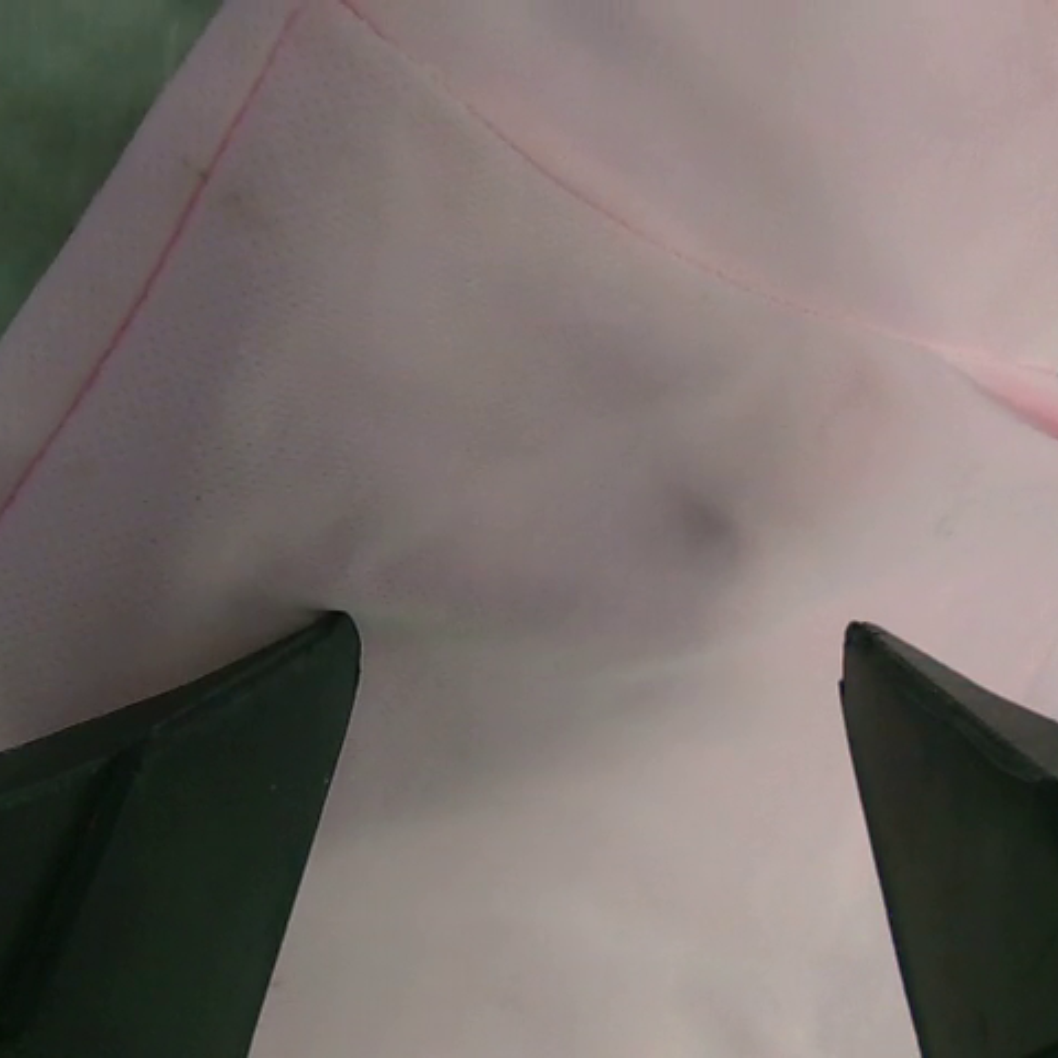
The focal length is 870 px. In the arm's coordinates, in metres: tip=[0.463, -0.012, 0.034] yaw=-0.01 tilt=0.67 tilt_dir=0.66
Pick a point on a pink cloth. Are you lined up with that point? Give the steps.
Pink cloth: pixel (600, 347)
Where the gripper would land if lowered straight down: (537, 582)
Error right in the image ≈ 0.015 m
Error up in the image ≈ 0.044 m
Image right, in the arm's axes = (cos(yaw), sin(yaw)) = (cos(-0.01), sin(-0.01)) = (1.000, -0.010)
Image up, in the arm's axes = (-sin(yaw), cos(yaw)) = (0.010, 1.000)
Move = error right × image right + error up × image up = 0.015 × (1.000, -0.010) + 0.044 × (0.010, 1.000) = (0.015, 0.044) m
New position = tip + move = (0.463, -0.012) + (0.015, 0.044) = (0.478, 0.032) m
Length of the move = √(0.015² + 0.044²) = 0.046 m
Lined up (within 0.02 m)? 0.046 ≥ 0.02, so no
